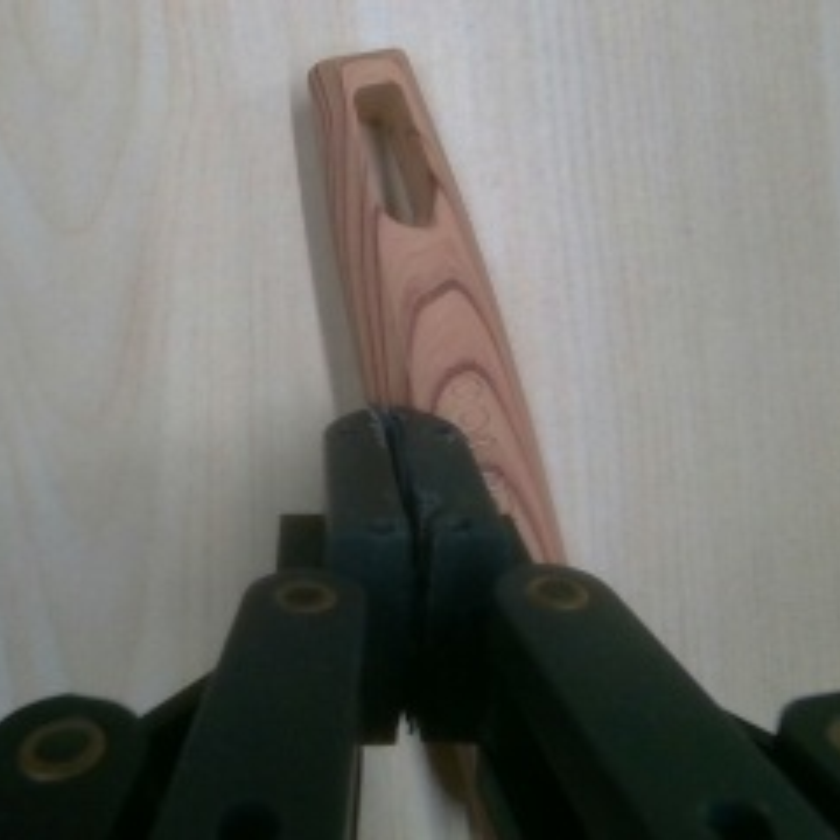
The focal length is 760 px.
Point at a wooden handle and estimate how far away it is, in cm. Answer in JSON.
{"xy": [425, 264], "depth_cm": 10.8}
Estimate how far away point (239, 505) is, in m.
0.12
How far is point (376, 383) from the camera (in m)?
0.10
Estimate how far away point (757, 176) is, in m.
0.13
